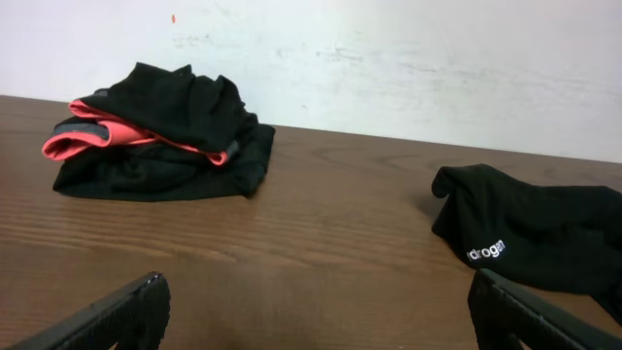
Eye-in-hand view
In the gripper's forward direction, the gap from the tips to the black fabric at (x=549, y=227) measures 210 millimeters.
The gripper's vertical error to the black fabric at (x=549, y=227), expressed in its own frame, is 129 millimeters down.
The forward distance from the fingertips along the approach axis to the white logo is 194 millimeters.
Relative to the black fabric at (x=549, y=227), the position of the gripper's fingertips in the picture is lower.
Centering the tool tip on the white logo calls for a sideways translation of 188 millimeters to the right.
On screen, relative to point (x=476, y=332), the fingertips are higher.
